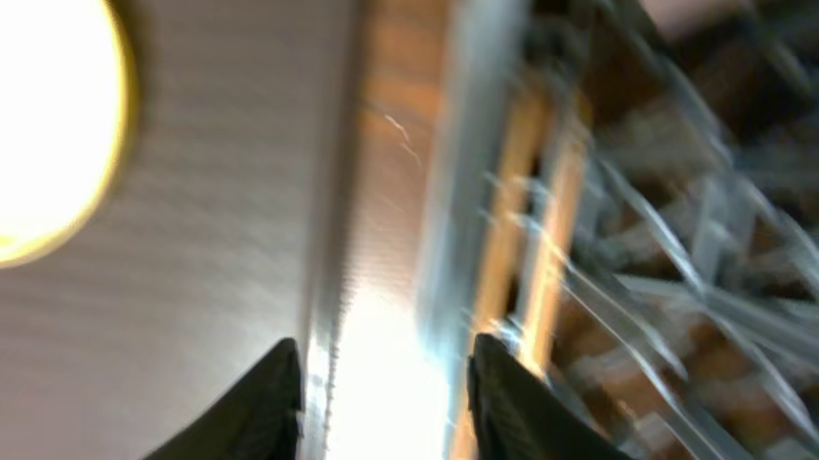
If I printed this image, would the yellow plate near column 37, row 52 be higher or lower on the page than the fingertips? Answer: higher
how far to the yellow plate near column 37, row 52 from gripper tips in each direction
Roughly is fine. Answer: left by 182mm; up by 52mm; forward by 173mm
